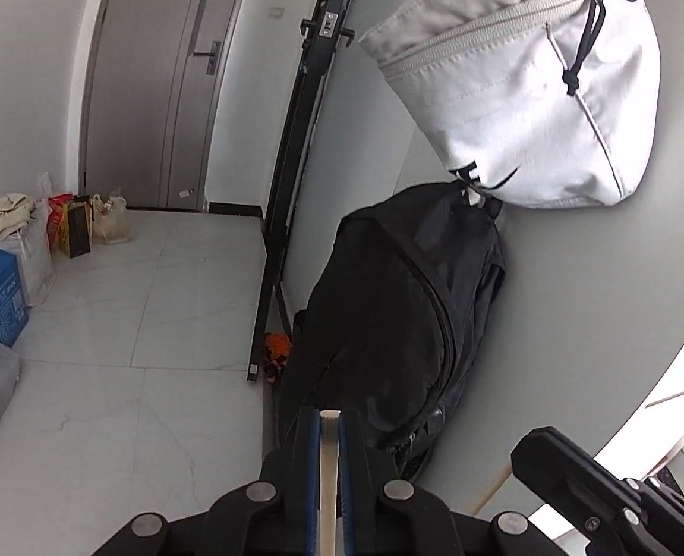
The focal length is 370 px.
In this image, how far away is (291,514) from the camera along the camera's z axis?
58 millimetres

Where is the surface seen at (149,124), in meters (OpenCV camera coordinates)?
(-1.118, -0.958, 1.838)

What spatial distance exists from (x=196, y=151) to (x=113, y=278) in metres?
1.026

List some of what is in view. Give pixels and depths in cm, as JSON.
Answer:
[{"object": "black backpack", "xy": [386, 329], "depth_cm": 33.5}, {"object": "white bag", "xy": [522, 85], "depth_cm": 18.7}]

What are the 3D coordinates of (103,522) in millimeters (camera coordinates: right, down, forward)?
(-516, 505, 530)

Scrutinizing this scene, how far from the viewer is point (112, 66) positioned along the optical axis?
1.571 meters

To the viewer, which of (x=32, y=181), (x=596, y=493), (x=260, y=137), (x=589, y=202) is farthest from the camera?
(x=260, y=137)

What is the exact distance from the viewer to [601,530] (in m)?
0.064

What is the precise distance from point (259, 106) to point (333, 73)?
1.076m

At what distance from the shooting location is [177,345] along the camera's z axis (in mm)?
1102

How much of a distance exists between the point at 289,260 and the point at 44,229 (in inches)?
38.62

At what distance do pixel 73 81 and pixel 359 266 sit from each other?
2214 millimetres

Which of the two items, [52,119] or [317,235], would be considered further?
[52,119]

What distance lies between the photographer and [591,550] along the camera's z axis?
0.198 feet

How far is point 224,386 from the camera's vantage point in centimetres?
100.2

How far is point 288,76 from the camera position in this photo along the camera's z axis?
191.3cm

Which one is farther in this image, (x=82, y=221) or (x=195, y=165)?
(x=195, y=165)

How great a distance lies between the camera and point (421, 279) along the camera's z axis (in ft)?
1.066
